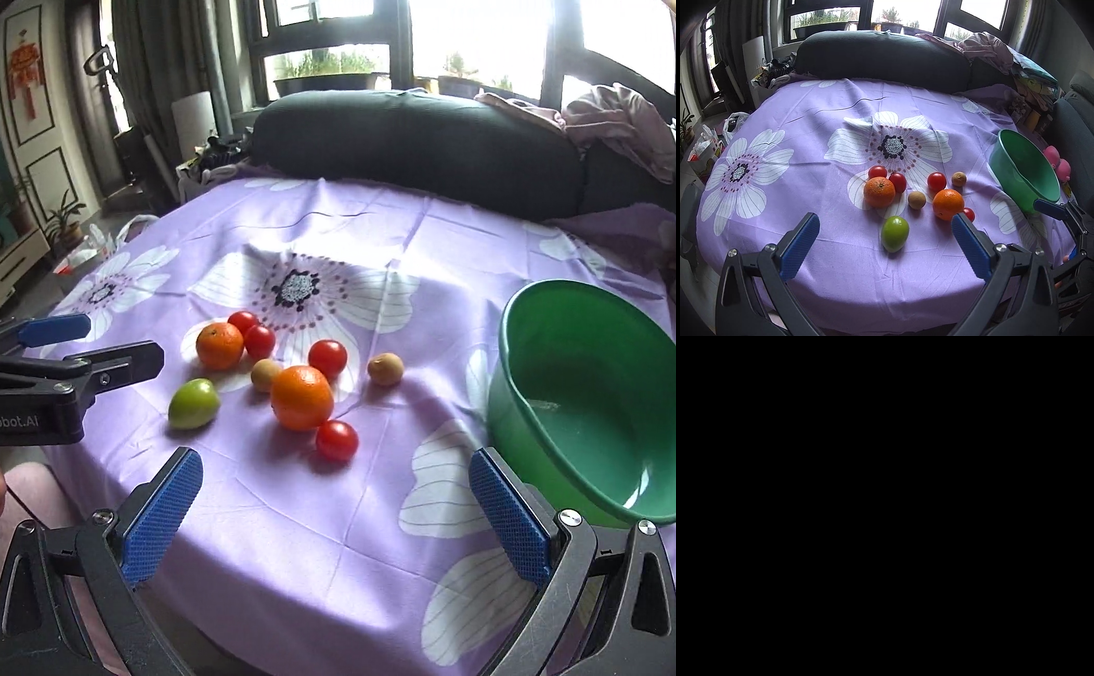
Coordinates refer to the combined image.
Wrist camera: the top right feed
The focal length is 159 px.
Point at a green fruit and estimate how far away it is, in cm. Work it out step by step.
Position in the image: (894, 233)
Opposite edges: (881, 228), (907, 239)
Span in the image = sqrt((907 - 881)**2 + (239 - 228)**2) = 28 px
Physical span ~ 3.2 cm
Depth = focal length * physical span / span in the image = 159 * 3.2 / 28 = 18.2 cm
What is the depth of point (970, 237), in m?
0.080
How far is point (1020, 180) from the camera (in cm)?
19.3
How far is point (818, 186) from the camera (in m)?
0.198
